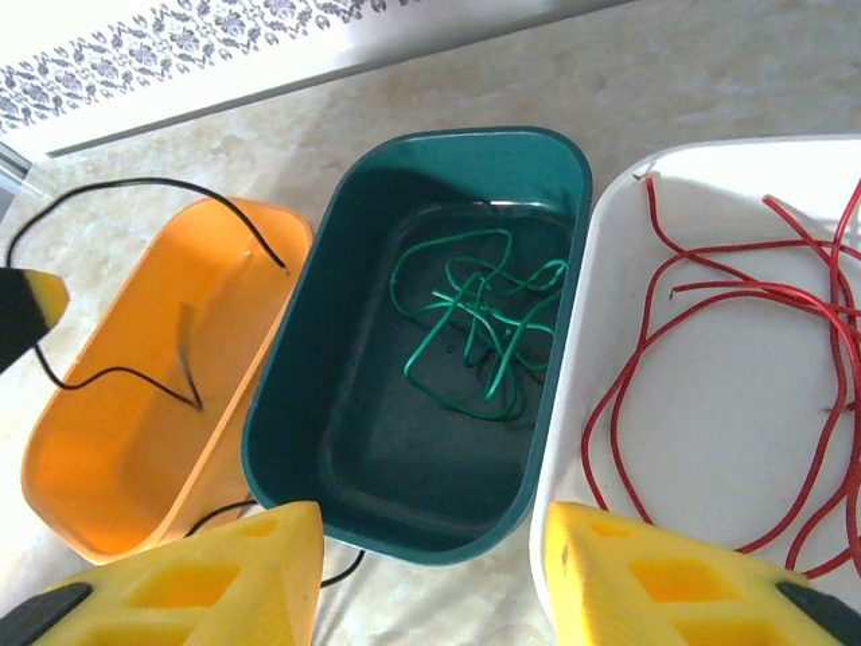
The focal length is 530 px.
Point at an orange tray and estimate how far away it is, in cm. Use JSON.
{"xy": [127, 464], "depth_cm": 39.9}
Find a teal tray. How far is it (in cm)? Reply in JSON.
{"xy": [413, 481], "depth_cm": 30.9}
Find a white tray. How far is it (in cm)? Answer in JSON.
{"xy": [721, 420], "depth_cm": 26.2}
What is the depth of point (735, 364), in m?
0.27
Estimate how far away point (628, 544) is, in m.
0.07
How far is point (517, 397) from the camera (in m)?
0.31
